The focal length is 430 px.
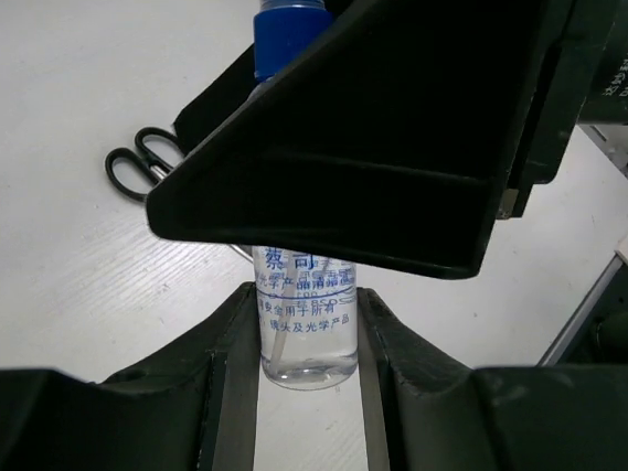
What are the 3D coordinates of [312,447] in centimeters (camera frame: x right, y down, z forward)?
(-0.1, 15.4, 30.9)

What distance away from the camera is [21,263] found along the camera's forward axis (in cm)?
30.2

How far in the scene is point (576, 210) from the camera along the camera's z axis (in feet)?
1.560

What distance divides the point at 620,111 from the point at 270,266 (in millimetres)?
110

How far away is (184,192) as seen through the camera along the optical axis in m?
0.101

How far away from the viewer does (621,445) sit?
0.029 m

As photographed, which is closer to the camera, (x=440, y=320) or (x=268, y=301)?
(x=268, y=301)

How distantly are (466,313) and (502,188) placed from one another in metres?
0.321

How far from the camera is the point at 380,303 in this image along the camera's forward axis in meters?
0.123

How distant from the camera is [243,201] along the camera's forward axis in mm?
101

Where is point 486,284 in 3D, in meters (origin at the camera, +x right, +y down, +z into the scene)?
(0.164, 0.046, 0.404)

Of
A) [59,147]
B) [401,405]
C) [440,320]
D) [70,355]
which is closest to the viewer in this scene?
[401,405]

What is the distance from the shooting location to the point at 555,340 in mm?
403

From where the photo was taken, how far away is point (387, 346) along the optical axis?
89 mm

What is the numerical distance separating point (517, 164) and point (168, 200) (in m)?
0.086

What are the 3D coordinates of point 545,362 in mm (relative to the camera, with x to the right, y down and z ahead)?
(216, 118, 388)

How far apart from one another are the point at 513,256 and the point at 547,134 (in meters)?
0.357

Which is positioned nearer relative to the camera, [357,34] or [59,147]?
[357,34]

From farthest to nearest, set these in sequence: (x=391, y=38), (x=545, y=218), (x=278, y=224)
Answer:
(x=545, y=218), (x=278, y=224), (x=391, y=38)

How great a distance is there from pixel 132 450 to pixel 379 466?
0.180 feet

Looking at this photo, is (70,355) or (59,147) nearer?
(70,355)

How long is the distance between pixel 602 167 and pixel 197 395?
0.595 meters

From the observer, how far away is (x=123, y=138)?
35.6 cm
